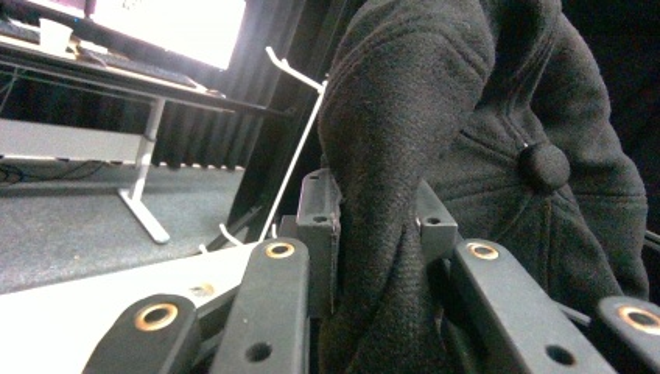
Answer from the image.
How far does point (430, 222) lie from the point of view of this shot?
(A) 246 millimetres (B) 82 millimetres (C) 142 millimetres
(B)
Say which is nearer to the lens: the lit monitor near (167, 24) or point (223, 354).
(A) point (223, 354) (B) the lit monitor near (167, 24)
(A)
Camera distance of point (319, 208)?
(A) 61 millimetres (B) 121 millimetres (C) 86 millimetres (D) 171 millimetres
(C)
How far is the lit monitor near (167, 24) away from point (564, 74)?
(A) 2408 millimetres (B) 1594 millimetres
(B)
Quick one: point (167, 183) nearer the lens than point (564, 74)?
(A) Yes (B) No
(B)
Is point (604, 145) at a shallower depth than point (24, 214)?
(A) No (B) Yes
(B)
